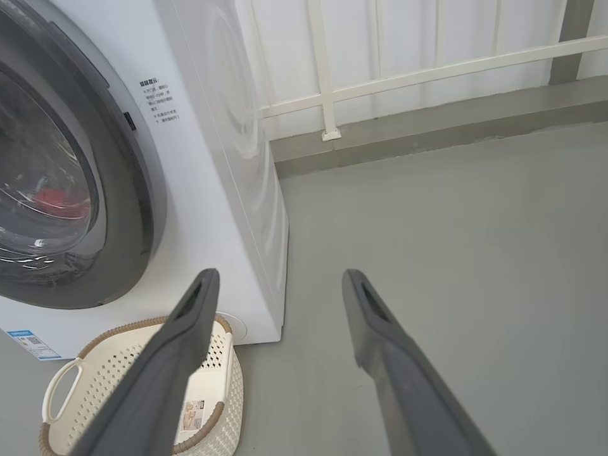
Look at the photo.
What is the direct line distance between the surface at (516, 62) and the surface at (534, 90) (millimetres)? My estimate is 151 millimeters.
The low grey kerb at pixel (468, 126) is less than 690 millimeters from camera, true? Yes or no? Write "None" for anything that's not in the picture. No
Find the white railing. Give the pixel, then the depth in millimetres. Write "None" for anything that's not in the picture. (438, 69), 1097 millimeters
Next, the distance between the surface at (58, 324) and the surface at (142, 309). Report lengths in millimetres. Roughly 204 millimeters in a straight line.
